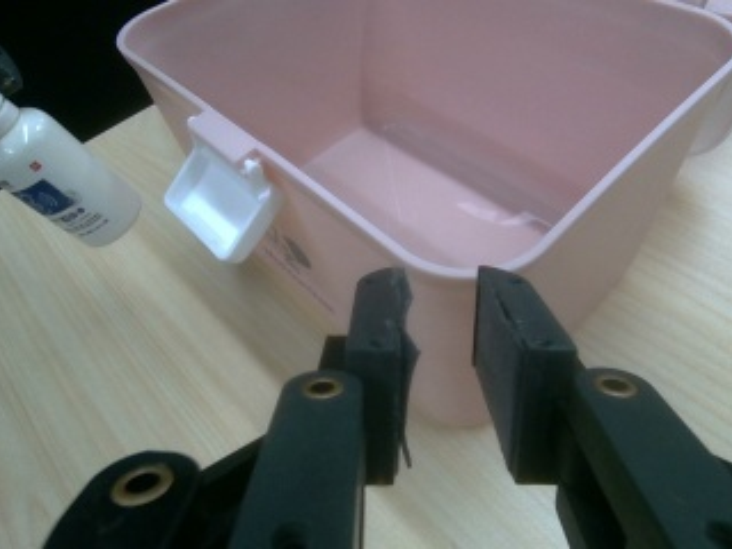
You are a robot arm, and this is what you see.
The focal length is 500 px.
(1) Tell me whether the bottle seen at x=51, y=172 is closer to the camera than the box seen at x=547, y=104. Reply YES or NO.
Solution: YES
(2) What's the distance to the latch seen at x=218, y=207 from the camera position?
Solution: 18.5 cm
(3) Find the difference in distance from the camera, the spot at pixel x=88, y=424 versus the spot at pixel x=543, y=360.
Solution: 18.6 cm
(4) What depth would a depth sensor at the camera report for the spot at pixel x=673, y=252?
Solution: 26.4 cm
